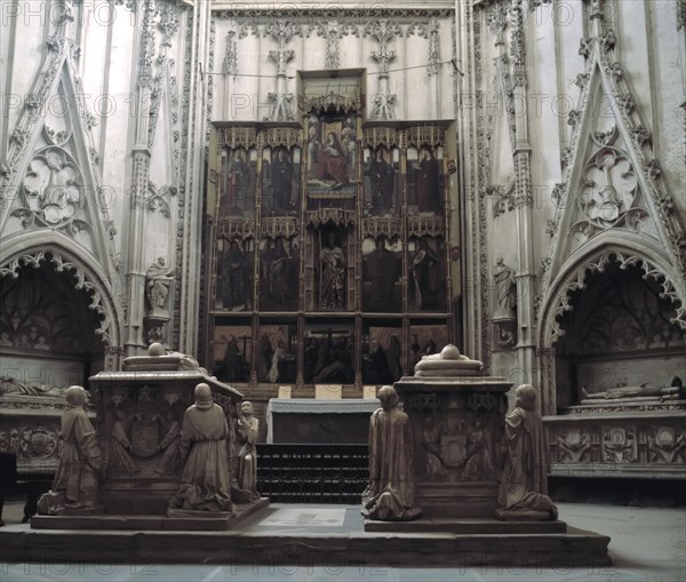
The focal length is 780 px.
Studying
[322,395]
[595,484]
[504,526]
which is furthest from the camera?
[322,395]

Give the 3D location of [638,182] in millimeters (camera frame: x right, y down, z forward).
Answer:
(5221, -1919, 13836)

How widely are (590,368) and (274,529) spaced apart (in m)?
9.46

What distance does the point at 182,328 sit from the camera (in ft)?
55.2

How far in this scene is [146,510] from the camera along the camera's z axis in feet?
25.4

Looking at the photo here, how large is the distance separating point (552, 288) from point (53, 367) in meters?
9.81

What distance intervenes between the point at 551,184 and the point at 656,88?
8.72 feet

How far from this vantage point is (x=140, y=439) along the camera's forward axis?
798 cm

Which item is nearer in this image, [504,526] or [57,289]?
[504,526]

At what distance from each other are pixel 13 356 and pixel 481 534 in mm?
10752

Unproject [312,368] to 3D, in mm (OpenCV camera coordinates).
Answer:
(-643, 1650, 16625)

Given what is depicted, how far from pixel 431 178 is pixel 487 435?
10.2 metres

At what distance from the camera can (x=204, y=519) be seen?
719cm

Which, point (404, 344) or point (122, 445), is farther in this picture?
point (404, 344)

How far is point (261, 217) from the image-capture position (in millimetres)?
17094

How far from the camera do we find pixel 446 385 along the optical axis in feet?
25.8

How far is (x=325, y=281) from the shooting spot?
17.0 m

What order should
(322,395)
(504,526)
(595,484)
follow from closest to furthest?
1. (504,526)
2. (595,484)
3. (322,395)

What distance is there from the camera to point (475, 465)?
780 cm

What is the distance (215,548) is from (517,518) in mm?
2793

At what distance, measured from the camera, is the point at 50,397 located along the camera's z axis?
13.9 metres

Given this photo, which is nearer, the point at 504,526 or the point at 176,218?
the point at 504,526

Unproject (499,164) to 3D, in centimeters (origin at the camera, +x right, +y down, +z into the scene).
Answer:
(333, -271, 1670)
